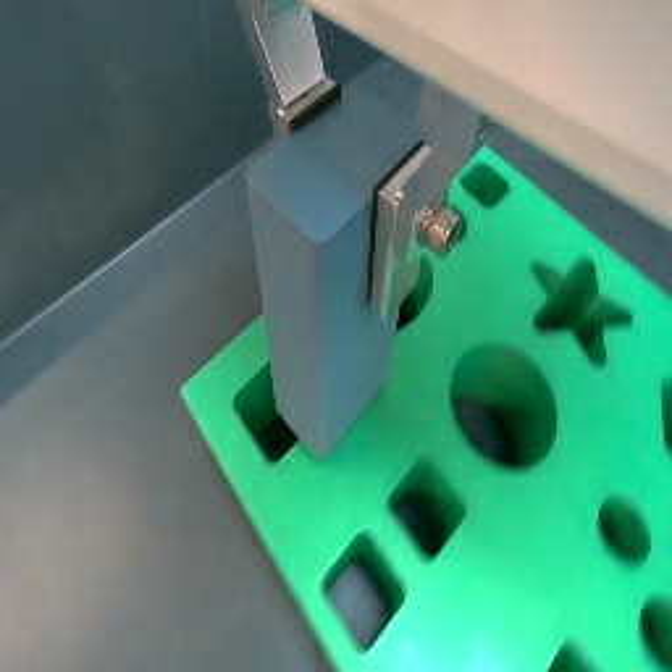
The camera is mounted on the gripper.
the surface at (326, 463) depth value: 19.0 centimetres
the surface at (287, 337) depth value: 14.7 centimetres
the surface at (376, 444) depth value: 19.4 centimetres
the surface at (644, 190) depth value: 6.3 centimetres
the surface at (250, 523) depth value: 22.7 centimetres
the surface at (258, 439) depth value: 24.5 centimetres
